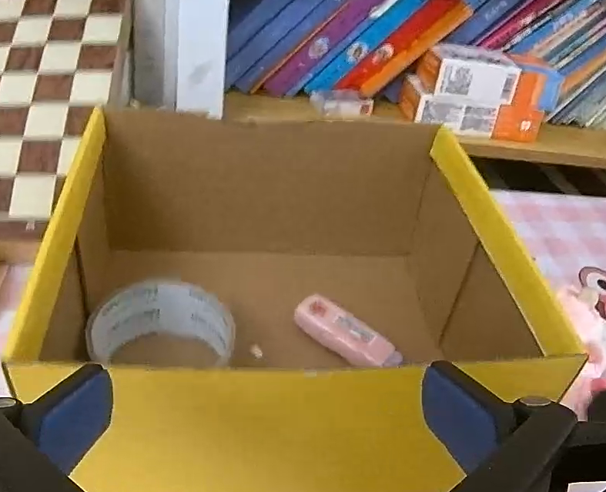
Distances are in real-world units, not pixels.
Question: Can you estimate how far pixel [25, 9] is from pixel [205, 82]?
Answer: About 0.177m.

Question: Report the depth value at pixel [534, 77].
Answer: About 0.533m.

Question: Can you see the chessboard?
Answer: Yes.

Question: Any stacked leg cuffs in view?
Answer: No.

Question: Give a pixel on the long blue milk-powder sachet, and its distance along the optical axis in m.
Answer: I can't see the long blue milk-powder sachet here.

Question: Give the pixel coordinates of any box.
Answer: [269, 433]

